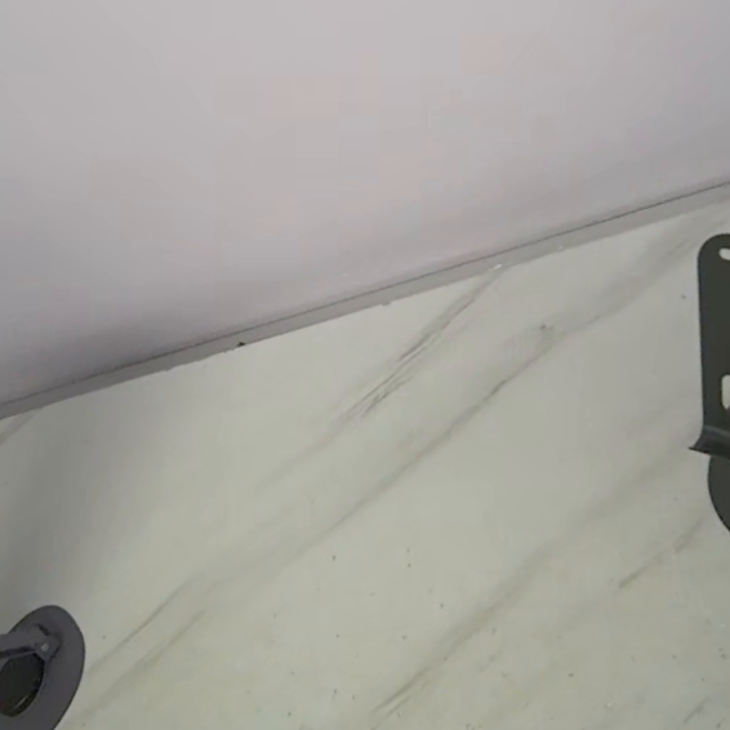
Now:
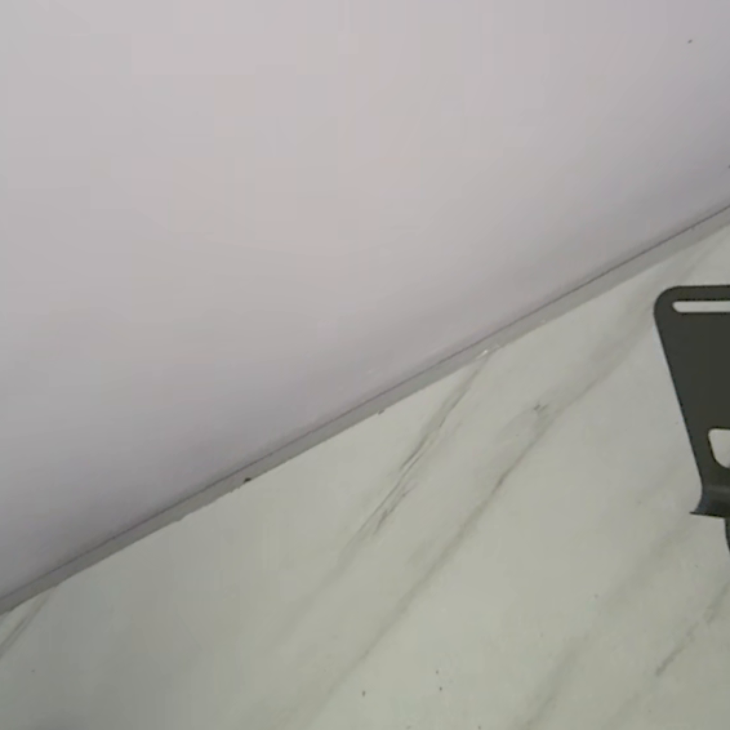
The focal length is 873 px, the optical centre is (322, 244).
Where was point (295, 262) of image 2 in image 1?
[331, 142]
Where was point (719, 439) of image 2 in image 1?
[729, 384]
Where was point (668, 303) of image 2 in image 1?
[714, 249]
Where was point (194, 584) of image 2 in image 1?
[177, 431]
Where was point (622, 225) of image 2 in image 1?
[657, 169]
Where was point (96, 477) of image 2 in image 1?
[92, 314]
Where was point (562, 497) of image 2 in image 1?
[555, 414]
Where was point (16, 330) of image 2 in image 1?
[41, 155]
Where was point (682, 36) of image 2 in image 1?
out of view
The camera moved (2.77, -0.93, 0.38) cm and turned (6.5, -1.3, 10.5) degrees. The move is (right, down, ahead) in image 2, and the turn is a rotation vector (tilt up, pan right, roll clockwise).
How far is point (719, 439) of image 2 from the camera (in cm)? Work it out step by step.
Same point in image 1: (729, 384)
Lens distortion: small, but non-square pixels can throw off triangulation
Estimated depth ≈ 31.7 cm
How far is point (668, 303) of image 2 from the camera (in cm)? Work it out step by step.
Same point in image 1: (714, 249)
Lens distortion: small
With the camera's turn undone = (714, 249) rotated by (-6.5, 1.3, -10.5) degrees = (742, 274)
Shift in x = 742 − 668 = 74 px
Pixels from centre = 742 − 322 = 420 px
Depth = (focal length × move right − pixels from centre × move ahead) / shift = (873 × 2.77 − 420 × 0.38) / 74 = (2418.21 − 159.6) / 74 = 2258.61 / 74 = 30.5 cm
